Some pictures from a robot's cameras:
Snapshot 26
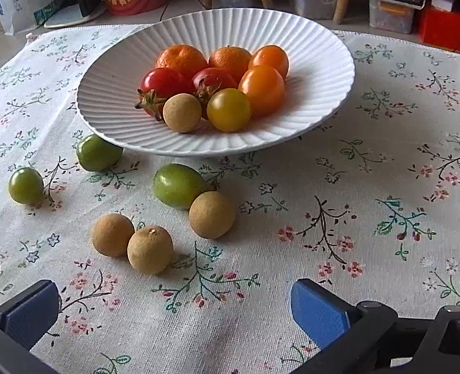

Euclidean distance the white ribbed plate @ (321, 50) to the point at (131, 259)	0.212 metres.
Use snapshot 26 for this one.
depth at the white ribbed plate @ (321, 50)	0.284 metres.
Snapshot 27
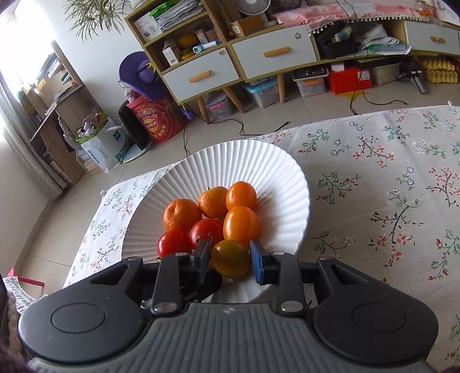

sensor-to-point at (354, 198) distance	0.187 metres.
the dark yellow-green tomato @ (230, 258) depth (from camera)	0.142 metres.
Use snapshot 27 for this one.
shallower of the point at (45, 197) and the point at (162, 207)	The point at (162, 207).
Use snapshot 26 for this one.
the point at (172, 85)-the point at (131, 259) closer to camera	The point at (131, 259).
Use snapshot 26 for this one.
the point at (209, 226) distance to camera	0.207 metres.
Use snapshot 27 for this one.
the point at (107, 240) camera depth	0.318 metres.
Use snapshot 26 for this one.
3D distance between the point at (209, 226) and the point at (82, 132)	0.160 metres.
